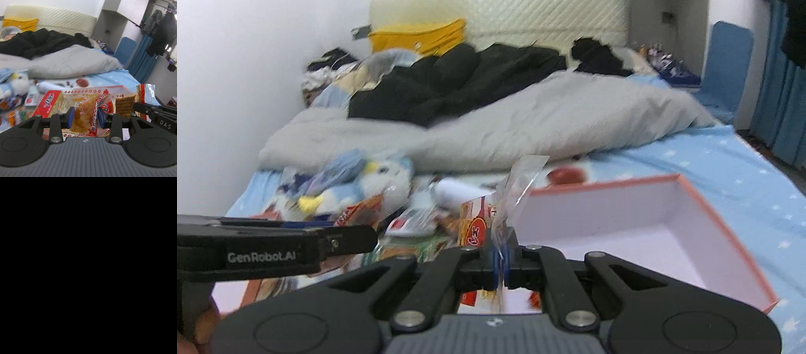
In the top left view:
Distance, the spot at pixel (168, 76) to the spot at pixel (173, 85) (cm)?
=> 23.9 cm
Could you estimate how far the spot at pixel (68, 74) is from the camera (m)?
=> 0.646 m
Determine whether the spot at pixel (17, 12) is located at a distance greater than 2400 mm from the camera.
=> nope
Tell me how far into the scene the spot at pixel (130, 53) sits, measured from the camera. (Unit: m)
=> 1.705 m
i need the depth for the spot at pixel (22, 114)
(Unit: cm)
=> 33.3 cm
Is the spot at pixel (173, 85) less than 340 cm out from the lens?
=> yep
